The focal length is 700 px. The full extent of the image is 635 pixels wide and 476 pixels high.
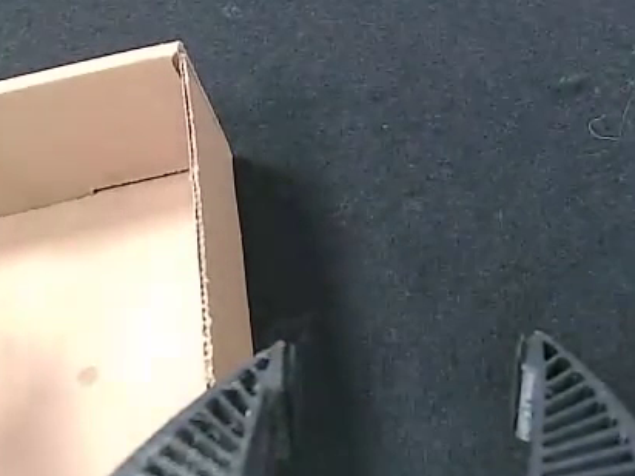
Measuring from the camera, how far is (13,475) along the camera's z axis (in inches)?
8.25

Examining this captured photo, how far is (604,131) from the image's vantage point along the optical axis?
0.227 metres

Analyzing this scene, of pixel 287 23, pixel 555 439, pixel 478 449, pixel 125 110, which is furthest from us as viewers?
pixel 287 23

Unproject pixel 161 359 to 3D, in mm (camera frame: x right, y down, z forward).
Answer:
(-48, 38, 219)

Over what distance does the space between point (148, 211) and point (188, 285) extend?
0.036m

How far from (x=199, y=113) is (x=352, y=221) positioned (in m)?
0.058

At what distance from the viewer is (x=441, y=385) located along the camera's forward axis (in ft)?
0.639

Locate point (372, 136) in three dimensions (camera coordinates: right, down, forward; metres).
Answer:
(0.019, -0.036, 0.247)

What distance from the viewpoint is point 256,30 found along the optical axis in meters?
0.286

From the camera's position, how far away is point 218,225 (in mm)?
201

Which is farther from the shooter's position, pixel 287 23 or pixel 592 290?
pixel 287 23

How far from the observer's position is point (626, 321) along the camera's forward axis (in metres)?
0.193

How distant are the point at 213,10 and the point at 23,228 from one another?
11.7 cm

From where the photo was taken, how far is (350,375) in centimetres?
20.2

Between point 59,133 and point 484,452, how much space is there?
163 mm

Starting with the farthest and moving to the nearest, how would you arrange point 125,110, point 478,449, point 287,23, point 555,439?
point 287,23 → point 125,110 → point 478,449 → point 555,439

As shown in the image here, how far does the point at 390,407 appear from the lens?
7.67 inches

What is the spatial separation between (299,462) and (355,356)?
1.35 inches

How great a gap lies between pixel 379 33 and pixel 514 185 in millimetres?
87

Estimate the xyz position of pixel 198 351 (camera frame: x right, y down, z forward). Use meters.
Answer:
(-0.037, 0.035, 0.218)

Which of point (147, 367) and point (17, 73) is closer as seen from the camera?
point (147, 367)

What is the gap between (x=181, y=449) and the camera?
102mm

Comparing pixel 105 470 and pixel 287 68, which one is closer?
pixel 105 470
